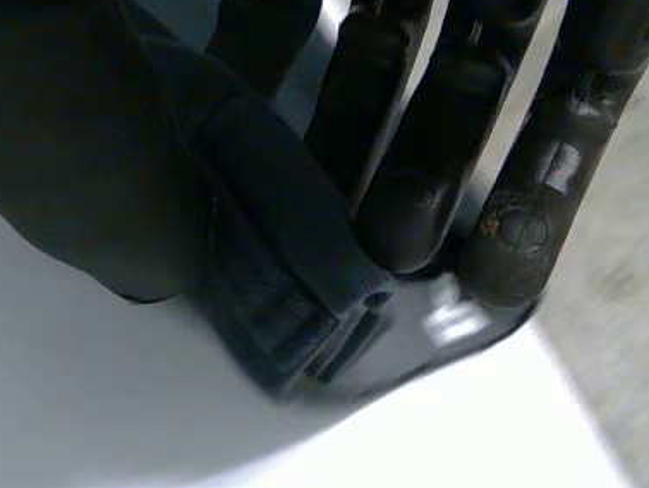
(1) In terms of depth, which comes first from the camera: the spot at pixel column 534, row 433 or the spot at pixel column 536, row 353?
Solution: spot at pixel column 534, row 433
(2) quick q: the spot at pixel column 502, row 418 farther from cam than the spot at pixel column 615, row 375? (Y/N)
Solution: N
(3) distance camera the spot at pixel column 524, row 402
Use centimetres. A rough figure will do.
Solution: 40
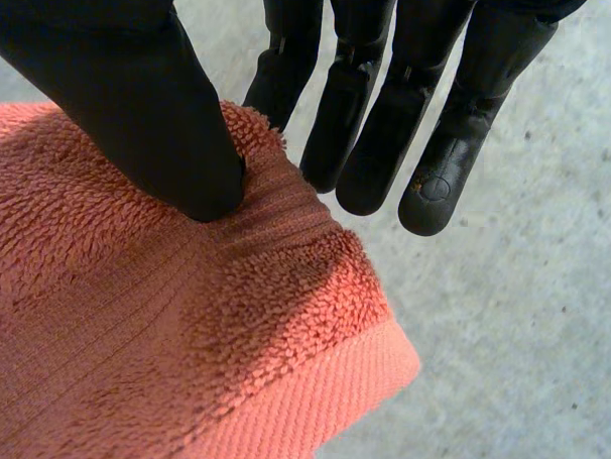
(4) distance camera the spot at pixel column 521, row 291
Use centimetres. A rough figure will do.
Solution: 56
